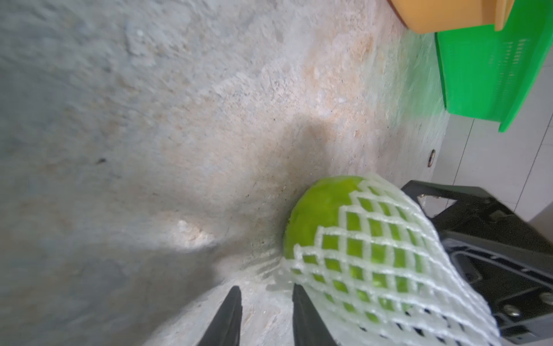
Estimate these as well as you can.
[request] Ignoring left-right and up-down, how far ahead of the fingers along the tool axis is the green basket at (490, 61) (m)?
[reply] Approximately 0.219 m.
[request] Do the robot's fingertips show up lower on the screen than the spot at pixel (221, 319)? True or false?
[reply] False.
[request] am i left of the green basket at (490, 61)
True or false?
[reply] true
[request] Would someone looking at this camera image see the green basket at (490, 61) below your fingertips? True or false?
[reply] False.
